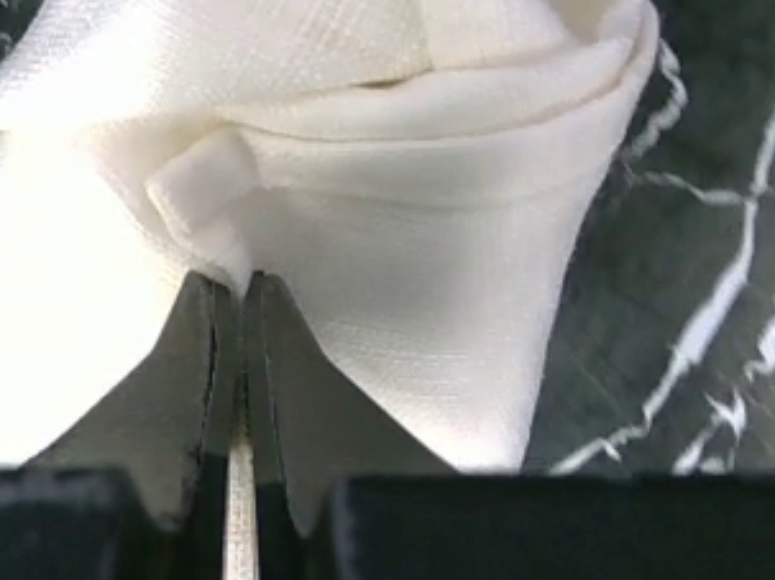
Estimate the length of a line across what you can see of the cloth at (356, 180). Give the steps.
True size ≈ 8.3 cm
Endpoints: (22, 44), (564, 266)
Size in pixels = √((564 - 22)² + (266 - 44)²) = 586 px
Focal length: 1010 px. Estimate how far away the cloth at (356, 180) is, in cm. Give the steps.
Depth = focal length · true size / size in pixels = 1010 · 8.3 / 586 = 14.3 cm
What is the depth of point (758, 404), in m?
0.15
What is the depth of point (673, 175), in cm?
14.2
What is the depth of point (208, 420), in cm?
8.8
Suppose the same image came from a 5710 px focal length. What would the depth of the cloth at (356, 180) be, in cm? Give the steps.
Depth = focal length · true size / size in pixels = 5710 · 8.3 / 586 = 80.9 cm
